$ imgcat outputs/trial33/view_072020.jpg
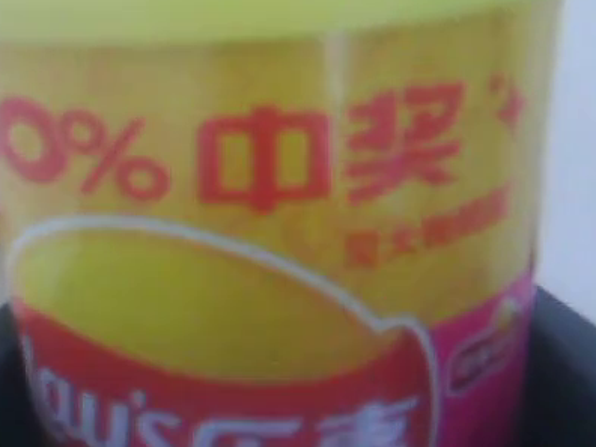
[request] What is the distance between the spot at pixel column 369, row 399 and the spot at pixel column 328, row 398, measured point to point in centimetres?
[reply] 0.5
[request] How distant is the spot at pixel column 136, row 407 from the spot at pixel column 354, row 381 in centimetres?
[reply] 2.3
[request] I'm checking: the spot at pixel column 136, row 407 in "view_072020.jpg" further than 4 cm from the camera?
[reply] Yes
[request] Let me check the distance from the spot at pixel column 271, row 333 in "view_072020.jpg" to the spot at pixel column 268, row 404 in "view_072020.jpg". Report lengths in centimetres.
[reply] 0.7
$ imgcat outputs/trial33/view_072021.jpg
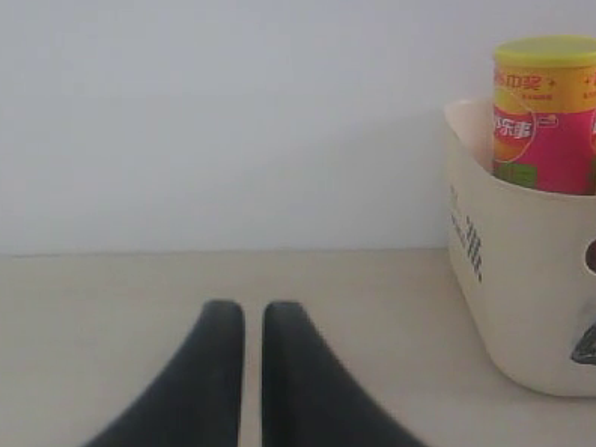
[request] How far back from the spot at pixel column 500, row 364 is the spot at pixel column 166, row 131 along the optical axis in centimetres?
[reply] 15.1
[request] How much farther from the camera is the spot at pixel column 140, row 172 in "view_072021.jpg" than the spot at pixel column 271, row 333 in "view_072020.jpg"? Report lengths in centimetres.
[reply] 56.6
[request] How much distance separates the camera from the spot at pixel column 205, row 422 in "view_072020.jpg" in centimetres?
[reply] 7.6
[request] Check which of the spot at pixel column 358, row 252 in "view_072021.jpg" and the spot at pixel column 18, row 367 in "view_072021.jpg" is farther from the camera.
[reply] spot at pixel column 358, row 252 in "view_072021.jpg"
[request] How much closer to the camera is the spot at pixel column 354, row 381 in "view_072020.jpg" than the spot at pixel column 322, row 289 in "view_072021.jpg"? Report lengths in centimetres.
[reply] 52.4
